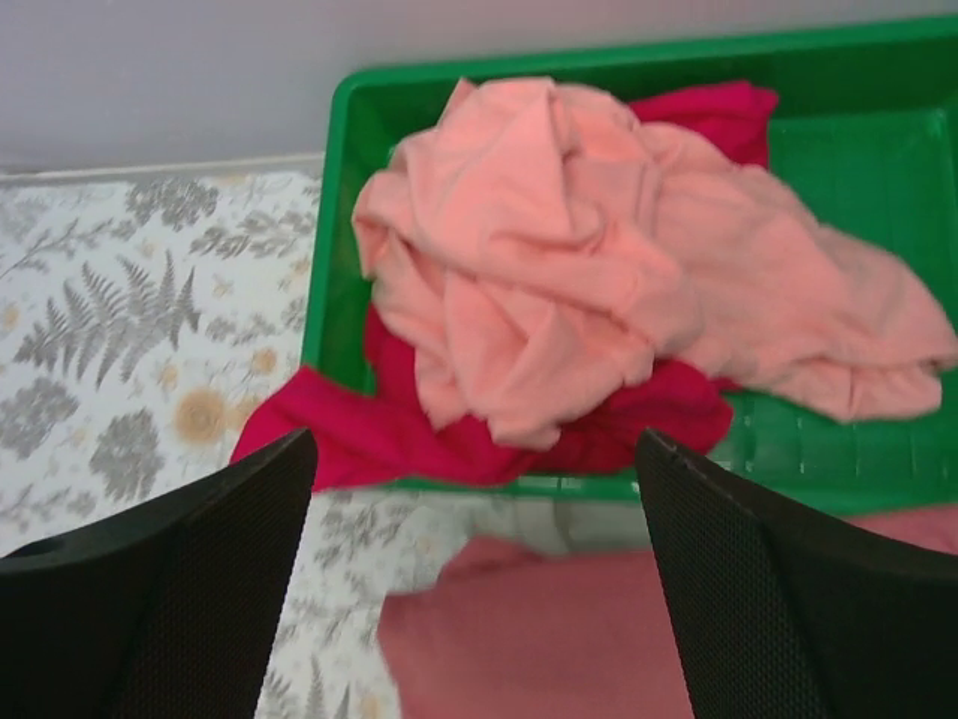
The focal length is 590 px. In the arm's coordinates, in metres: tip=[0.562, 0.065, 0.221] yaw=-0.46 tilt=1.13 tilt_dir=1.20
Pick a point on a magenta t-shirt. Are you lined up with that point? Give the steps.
Magenta t-shirt: pixel (374, 435)
Going straight down, the gripper lands at: (534, 475)
Gap right in the image ≈ -0.077 m
Gap up in the image ≈ 0.020 m
Image right, in the arm's axes = (cos(yaw), sin(yaw)) = (cos(-0.46), sin(-0.46)) = (0.896, -0.444)
Image up, in the arm's axes = (-sin(yaw), cos(yaw)) = (0.444, 0.896)
Move = gap right × image right + gap up × image up = -0.077 × (0.896, -0.444) + 0.020 × (0.444, 0.896) = (-0.060, 0.052) m
Goal = tip + move = (0.562, 0.065) + (-0.060, 0.052) = (0.502, 0.117) m
Length of the move = √((-0.060)² + 0.052²) = 0.079 m
Lined up (within 0.02 m)? 0.079 ≥ 0.02, so no
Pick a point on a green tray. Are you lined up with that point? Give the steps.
Green tray: pixel (853, 165)
Going straight down, the gripper lands at: (534, 475)
Gap right in the image ≈ 0.188 m
Gap up in the image ≈ 0.183 m
Image right, in the arm's axes = (cos(yaw), sin(yaw)) = (cos(-0.46), sin(-0.46)) = (0.896, -0.444)
Image up, in the arm's axes = (-sin(yaw), cos(yaw)) = (0.444, 0.896)
Move = gap right × image right + gap up × image up = 0.188 × (0.896, -0.444) + 0.183 × (0.444, 0.896) = (0.250, 0.080) m
Goal = tip + move = (0.562, 0.065) + (0.250, 0.080) = (0.812, 0.145) m
Length of the move = √(0.250² + 0.080²) = 0.262 m
Lined up (within 0.02 m)? 0.262 ≥ 0.02, so no
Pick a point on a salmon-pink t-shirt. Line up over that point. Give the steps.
Salmon-pink t-shirt: pixel (599, 285)
Going straight down, the gripper lands at: (534, 475)
Gap right in the image ≈ 0.035 m
Gap up in the image ≈ 0.079 m
Image right, in the arm's axes = (cos(yaw), sin(yaw)) = (cos(-0.46), sin(-0.46)) = (0.896, -0.444)
Image up, in the arm's axes = (-sin(yaw), cos(yaw)) = (0.444, 0.896)
Move = gap right × image right + gap up × image up = 0.035 × (0.896, -0.444) + 0.079 × (0.444, 0.896) = (0.066, 0.055) m
Goal = tip + move = (0.562, 0.065) + (0.066, 0.055) = (0.628, 0.120) m
Length of the move = √(0.066² + 0.055²) = 0.086 m
Lined up already (within 0.02 m)? 0.086 ≥ 0.02, so no
